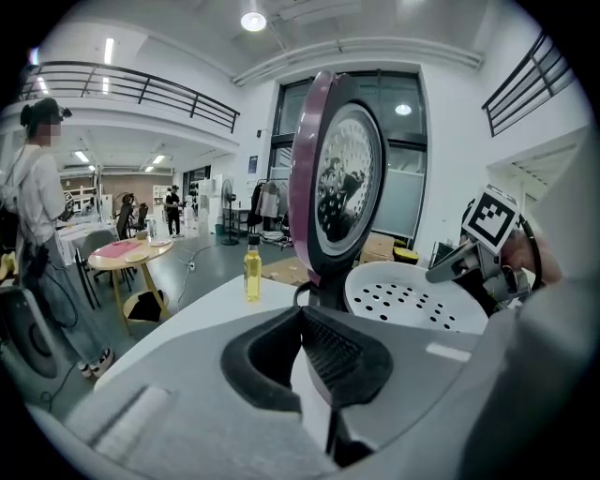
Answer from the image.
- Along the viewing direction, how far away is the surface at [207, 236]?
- Around 3.35 m.
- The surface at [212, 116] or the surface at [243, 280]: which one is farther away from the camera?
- The surface at [212, 116].
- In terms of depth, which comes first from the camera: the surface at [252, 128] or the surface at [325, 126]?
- The surface at [325, 126].
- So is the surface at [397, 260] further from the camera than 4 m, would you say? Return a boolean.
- False
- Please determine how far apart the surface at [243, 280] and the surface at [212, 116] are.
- Around 4.48 m.
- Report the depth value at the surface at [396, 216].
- Around 2.39 m.
